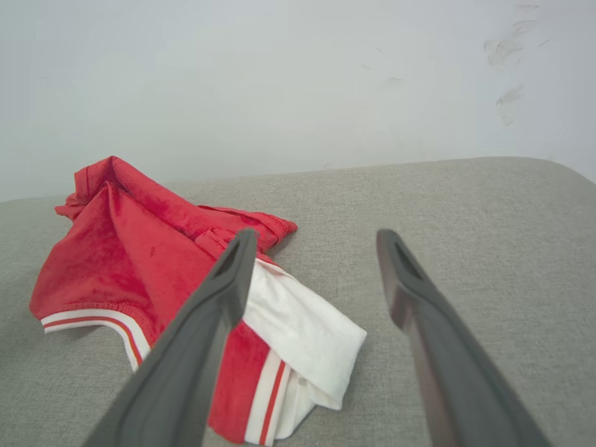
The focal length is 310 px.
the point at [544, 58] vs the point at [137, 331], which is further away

The point at [544, 58]

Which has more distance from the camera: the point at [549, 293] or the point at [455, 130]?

The point at [455, 130]

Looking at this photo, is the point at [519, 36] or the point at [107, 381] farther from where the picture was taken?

The point at [519, 36]

